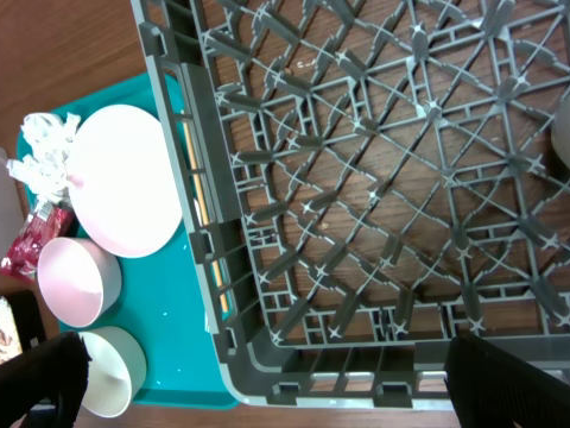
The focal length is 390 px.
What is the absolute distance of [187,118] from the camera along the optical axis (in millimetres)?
356

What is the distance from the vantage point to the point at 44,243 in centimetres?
50.1

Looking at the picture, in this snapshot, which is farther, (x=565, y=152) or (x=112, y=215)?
(x=112, y=215)

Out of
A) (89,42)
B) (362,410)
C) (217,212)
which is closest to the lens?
(217,212)

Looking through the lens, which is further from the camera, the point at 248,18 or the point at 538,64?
the point at 248,18

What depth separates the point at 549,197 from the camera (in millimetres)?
316

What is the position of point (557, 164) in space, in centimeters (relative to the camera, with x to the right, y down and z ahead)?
(21.4, -3.9, 31.1)

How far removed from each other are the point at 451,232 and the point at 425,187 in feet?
0.150

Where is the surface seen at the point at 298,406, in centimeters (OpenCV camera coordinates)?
(1.1, 16.3, 32.9)

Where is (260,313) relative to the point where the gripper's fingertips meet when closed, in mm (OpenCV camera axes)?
(-22, 73, 322)

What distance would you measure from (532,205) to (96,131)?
464 mm

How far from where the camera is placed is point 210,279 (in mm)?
346

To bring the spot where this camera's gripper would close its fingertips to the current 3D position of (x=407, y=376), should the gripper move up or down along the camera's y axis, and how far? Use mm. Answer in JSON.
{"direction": "down", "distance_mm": 99}

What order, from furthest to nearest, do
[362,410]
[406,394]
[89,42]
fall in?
1. [89,42]
2. [362,410]
3. [406,394]

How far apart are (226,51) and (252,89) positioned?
0.045 m

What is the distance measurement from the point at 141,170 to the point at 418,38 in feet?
1.072

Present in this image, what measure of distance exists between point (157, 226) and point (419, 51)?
1.091ft

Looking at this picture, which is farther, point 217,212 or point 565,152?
point 217,212

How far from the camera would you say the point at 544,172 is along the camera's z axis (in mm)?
316

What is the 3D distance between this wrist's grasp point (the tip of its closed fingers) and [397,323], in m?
0.253

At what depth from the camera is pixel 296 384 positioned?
1.153 feet

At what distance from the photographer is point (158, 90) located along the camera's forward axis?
1.079 feet

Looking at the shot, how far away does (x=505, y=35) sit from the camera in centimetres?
31.1

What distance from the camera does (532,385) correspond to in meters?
0.069

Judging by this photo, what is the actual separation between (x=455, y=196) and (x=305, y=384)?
213mm

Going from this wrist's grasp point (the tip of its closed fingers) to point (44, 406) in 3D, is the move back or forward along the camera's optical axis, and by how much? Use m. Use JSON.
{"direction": "back", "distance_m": 0.017}

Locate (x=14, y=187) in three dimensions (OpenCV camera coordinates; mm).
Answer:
(-403, -40, 553)
